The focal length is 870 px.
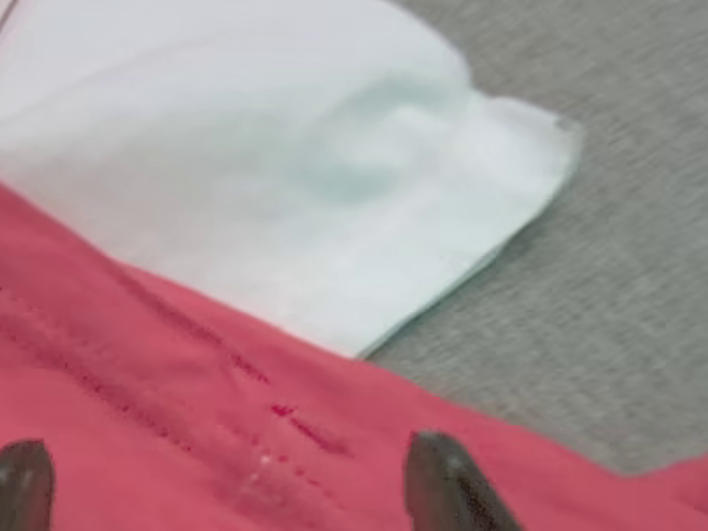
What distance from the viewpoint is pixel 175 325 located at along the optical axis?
12.2cm

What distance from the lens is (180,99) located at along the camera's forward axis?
151 mm

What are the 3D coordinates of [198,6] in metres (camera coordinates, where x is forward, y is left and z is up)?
(0.168, 0.029, 0.048)

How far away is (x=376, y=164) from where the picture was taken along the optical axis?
6.04 inches

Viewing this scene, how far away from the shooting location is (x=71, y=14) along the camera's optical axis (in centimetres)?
16.3

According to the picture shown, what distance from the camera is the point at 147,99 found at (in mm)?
150

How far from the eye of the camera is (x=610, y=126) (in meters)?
0.17

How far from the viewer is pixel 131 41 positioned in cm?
16.1

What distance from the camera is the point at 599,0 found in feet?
0.63

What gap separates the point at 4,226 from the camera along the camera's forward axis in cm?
12.3
